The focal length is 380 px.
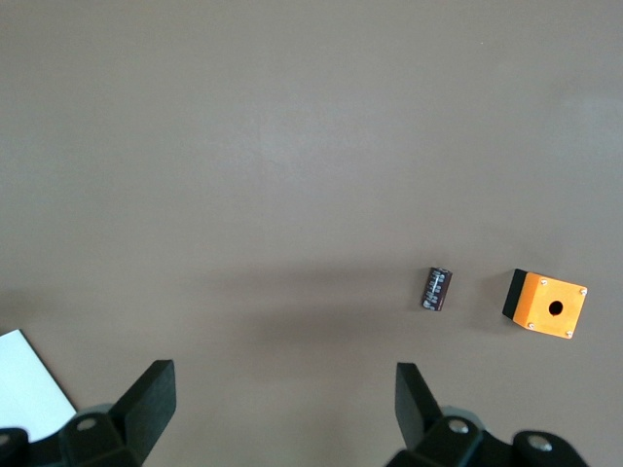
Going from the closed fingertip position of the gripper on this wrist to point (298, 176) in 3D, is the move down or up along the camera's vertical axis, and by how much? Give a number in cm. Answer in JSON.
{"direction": "up", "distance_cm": 14.6}

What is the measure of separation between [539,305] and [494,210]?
0.493 ft

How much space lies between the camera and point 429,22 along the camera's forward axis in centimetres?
54.0

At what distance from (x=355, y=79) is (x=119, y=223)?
0.410 metres

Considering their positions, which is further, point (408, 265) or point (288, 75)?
point (408, 265)

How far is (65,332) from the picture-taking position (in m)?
0.577

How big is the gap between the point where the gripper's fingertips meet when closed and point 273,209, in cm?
41.5

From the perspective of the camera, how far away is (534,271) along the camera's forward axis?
585 millimetres

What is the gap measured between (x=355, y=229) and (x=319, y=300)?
122 millimetres

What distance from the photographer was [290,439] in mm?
605

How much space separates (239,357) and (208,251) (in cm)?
17.3

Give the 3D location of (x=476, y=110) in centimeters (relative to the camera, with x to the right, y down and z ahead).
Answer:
(24.1, -18.5, 55.6)

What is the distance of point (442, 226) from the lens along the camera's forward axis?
57.4 centimetres

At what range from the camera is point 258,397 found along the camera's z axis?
596 millimetres

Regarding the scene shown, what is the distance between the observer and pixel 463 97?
55.3 centimetres

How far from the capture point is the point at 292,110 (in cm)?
54.9

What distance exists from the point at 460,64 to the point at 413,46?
0.248 ft

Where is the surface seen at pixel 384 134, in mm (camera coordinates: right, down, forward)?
(103, -148, 556)

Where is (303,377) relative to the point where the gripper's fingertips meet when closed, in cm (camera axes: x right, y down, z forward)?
(-0.6, 16.7, 43.1)

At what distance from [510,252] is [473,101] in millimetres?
236

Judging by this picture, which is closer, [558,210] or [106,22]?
[106,22]

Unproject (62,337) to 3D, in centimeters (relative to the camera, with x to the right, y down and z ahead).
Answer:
(-38.9, 15.8, 57.7)

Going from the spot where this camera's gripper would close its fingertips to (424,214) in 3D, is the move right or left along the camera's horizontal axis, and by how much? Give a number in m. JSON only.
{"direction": "right", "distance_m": 0.179}

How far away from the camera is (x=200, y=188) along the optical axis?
0.558m
